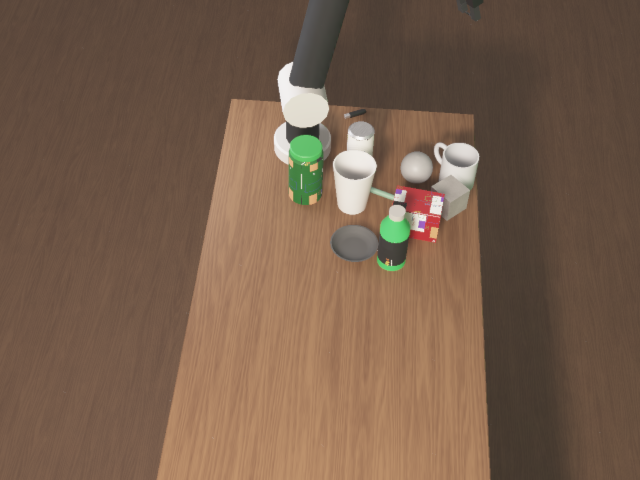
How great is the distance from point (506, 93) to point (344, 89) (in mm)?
558

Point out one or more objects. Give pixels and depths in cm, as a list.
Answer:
- jar (305, 170): 185.2 cm
- cube (452, 196): 188.7 cm

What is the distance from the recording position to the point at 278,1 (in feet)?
11.700

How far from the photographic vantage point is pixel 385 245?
5.848 ft

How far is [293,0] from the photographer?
140.63 inches

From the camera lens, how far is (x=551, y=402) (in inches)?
97.71

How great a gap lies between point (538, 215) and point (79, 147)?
4.814ft

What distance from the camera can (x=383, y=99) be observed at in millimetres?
3226

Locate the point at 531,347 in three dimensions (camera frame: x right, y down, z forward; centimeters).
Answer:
(57.8, 29.4, 259.1)

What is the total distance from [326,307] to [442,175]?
39.7cm

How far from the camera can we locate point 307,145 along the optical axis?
1849 millimetres

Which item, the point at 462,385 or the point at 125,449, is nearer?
the point at 462,385

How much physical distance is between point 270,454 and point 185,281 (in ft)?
3.925

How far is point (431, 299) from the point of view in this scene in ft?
5.875

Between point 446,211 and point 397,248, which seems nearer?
point 397,248

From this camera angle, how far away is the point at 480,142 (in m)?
3.102

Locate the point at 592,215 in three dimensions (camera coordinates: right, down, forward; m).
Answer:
(0.836, -0.075, 2.907)

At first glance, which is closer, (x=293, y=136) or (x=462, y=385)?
(x=462, y=385)
